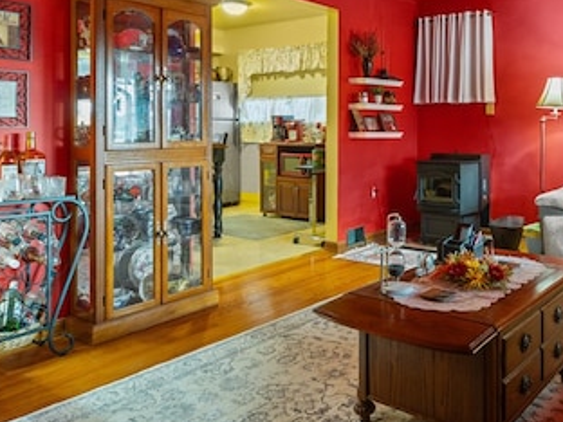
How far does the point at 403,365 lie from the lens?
2.03 metres

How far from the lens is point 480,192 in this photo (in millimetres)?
5004

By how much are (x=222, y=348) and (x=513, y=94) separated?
3.75 meters

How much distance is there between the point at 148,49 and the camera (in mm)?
3257

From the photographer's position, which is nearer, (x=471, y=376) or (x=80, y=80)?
(x=471, y=376)

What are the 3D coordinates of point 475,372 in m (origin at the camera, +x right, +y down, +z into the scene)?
(0.65, 0.53, 1.83)

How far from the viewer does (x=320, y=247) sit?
5.22m

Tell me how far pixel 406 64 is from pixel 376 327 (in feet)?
14.2

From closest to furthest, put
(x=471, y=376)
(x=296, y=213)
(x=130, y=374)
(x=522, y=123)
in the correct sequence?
1. (x=471, y=376)
2. (x=130, y=374)
3. (x=522, y=123)
4. (x=296, y=213)

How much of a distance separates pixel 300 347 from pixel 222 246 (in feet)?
8.71

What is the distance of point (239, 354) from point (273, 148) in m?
4.36

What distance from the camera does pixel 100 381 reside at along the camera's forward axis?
9.07 feet

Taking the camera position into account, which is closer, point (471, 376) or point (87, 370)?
point (471, 376)

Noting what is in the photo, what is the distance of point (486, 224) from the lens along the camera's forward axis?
16.7 feet

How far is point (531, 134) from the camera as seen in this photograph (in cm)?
498

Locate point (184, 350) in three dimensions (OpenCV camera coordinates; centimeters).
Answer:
(-45, 68, 305)

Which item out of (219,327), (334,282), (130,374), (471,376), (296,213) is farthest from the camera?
(296,213)

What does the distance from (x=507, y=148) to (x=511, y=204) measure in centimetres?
56

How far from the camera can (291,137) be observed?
7164 millimetres

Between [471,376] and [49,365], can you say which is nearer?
[471,376]

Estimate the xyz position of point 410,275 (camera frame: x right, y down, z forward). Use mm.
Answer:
(559, 274, 2374)

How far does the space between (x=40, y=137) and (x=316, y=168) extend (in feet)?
10.2

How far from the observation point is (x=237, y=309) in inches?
143
